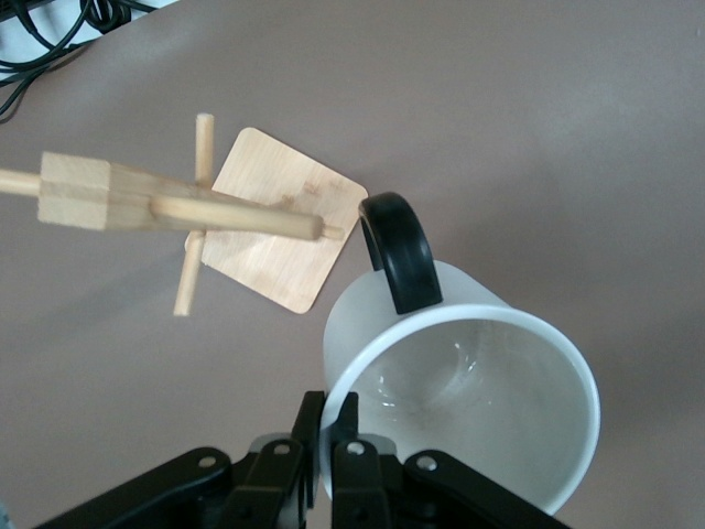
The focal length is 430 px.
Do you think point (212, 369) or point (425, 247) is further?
point (212, 369)

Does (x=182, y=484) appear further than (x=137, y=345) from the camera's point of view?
No

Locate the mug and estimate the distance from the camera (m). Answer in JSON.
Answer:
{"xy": [463, 402], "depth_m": 0.220}

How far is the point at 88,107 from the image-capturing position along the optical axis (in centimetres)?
48.8

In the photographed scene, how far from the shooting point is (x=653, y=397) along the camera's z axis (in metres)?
0.494

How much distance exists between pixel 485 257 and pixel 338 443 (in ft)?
1.313

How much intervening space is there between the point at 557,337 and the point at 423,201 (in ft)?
1.173

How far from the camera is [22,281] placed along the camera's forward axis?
505 mm

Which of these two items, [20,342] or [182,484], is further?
[20,342]

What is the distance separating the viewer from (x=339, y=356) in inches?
6.08

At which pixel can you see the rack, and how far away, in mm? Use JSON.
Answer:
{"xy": [199, 215], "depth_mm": 197}

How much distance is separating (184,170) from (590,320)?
1.637ft

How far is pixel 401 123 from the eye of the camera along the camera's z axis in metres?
0.478

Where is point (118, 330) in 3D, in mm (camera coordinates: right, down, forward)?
(-284, 73, 506)

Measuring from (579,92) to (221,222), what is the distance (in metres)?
0.445

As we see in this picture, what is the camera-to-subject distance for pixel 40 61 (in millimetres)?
467

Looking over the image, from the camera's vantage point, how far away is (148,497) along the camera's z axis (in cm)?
9.6

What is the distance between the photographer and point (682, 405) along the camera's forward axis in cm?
49.3

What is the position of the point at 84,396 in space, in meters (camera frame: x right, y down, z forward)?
(-0.330, 0.154, 0.514)
